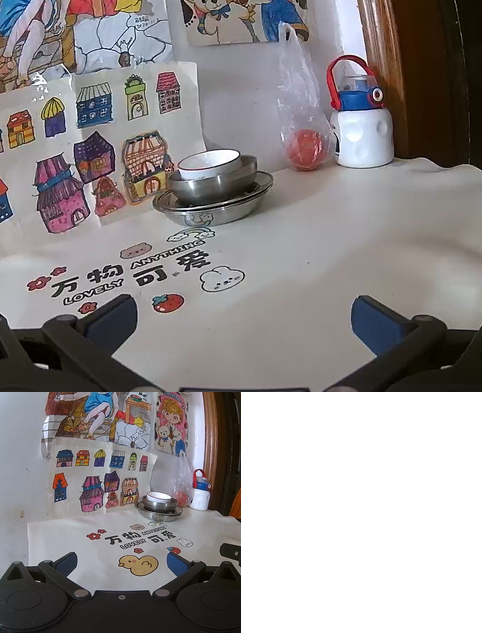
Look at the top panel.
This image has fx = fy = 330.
What depth would a depth sensor at the camera report for the steel plate at pixel (215, 210)? Answer: 38.9 centimeters.
Which one is farther, camera-wise: the steel bowl at pixel (213, 185) or the spot at pixel (325, 140)? Answer: The spot at pixel (325, 140).
The spot at pixel (147, 342) and the spot at pixel (140, 130): which of them is farther from the lens? Answer: The spot at pixel (140, 130).
